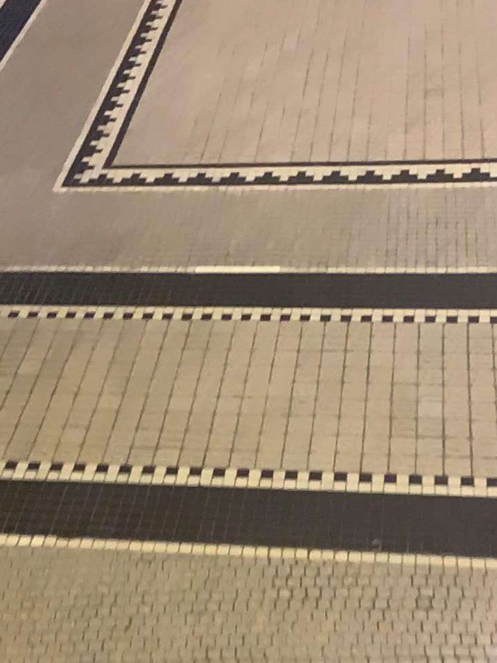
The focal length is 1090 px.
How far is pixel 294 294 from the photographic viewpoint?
215cm

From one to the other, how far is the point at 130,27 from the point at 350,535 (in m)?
2.11

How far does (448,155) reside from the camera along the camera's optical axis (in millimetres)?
2529

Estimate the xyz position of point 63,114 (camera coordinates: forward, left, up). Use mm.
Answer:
(2865, 484, 568)

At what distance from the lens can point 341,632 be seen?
151 cm

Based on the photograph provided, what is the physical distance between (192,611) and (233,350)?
605 mm

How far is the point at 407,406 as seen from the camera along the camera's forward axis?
186 cm

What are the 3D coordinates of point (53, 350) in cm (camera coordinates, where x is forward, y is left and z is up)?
(208, 37, -4)

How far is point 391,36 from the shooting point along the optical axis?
3067mm

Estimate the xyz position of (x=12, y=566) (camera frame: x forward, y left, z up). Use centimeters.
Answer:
(166, 36, -36)

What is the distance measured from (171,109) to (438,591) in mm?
1656

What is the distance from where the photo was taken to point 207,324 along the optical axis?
2.10 m

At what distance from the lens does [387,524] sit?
1.67 m

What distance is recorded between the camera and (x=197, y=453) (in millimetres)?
1819

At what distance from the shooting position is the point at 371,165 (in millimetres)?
2523
